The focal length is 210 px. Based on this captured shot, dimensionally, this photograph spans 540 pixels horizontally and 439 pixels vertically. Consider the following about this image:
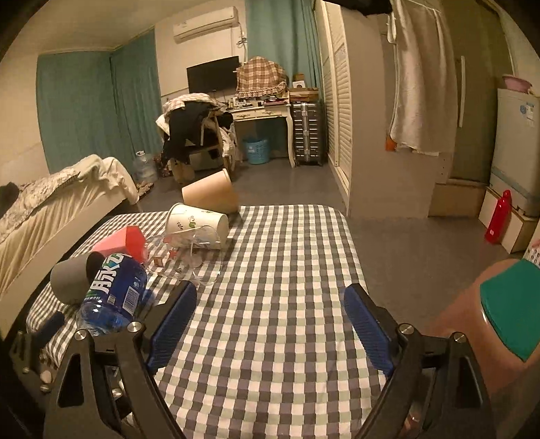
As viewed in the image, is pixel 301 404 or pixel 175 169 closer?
pixel 301 404

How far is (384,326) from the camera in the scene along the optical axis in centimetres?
7.0

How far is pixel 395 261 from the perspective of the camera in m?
0.95

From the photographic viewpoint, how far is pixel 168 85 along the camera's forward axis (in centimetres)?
242.8

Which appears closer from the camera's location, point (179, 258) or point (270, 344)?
point (270, 344)

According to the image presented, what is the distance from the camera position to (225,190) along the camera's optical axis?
344mm

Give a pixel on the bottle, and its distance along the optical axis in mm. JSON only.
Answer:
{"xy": [112, 294], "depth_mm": 166}

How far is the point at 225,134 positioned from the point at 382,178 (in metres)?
1.43

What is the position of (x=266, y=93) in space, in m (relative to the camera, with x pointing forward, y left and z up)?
(2.170, 0.037, 1.478)

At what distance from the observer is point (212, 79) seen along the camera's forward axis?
2283 mm

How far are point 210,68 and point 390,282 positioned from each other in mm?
2987

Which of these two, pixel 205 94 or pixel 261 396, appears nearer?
pixel 261 396

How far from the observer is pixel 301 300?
22.1 cm

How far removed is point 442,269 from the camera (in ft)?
2.72

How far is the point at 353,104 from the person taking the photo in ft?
3.11

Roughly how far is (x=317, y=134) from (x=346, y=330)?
2279 millimetres

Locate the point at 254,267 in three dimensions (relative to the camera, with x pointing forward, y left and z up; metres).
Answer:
(0.277, 0.021, -0.064)

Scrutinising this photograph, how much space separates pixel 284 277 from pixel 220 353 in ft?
0.40
